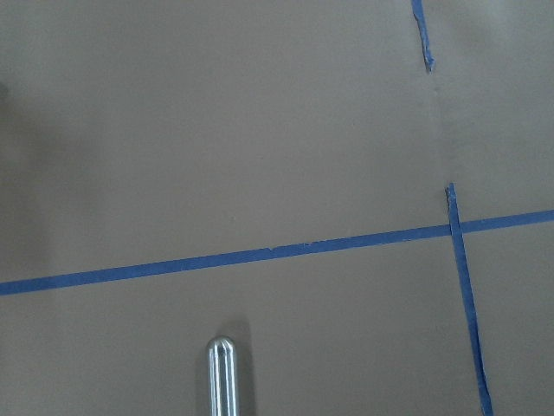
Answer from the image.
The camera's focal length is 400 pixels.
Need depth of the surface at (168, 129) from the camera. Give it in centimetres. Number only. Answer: 34.5
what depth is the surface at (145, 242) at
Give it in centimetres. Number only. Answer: 33.2
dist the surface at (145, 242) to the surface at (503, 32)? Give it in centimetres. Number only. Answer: 38.5
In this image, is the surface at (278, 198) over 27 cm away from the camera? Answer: yep
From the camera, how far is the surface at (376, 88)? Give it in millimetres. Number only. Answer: 367
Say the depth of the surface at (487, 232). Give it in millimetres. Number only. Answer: 361
